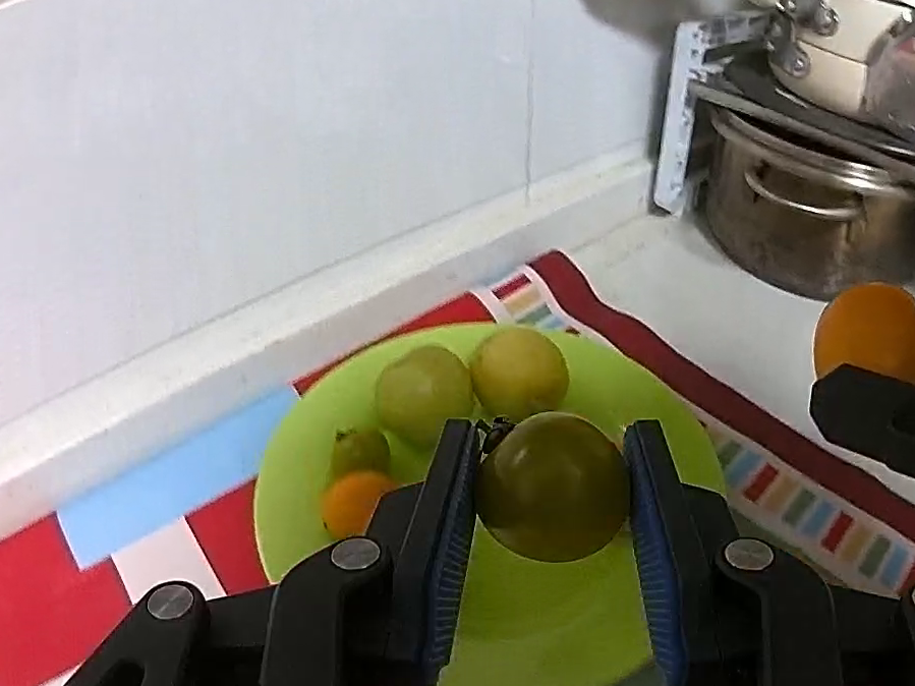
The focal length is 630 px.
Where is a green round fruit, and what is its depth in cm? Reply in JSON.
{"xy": [555, 489], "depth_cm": 10.3}
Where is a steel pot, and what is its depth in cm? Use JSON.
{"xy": [814, 223], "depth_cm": 39.8}
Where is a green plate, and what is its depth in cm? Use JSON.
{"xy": [537, 631], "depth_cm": 22.7}
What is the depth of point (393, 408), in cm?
28.9
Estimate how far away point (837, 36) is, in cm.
36.4
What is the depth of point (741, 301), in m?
0.434
